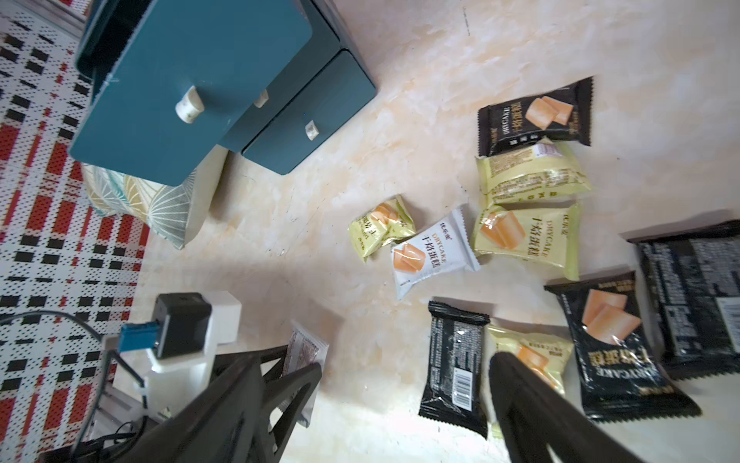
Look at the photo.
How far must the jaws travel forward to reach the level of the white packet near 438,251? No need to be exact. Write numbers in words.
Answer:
one hundred forty-three millimetres
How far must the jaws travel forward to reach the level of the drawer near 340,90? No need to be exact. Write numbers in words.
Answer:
two hundred ninety-two millimetres
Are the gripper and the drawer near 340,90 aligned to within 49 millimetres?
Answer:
no
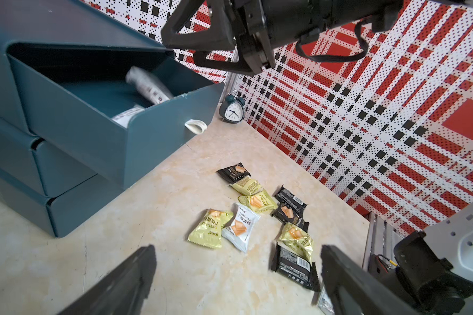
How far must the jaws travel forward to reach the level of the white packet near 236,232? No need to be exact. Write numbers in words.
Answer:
one hundred sixty-five millimetres
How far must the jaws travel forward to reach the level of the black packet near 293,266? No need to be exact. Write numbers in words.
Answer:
one hundred thirty-seven millimetres
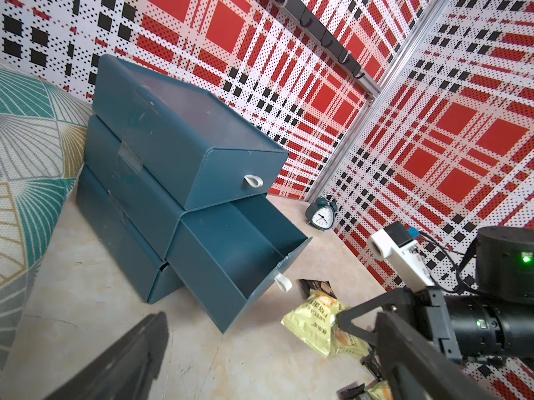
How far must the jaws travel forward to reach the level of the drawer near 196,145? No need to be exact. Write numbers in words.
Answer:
one hundred fifty millimetres
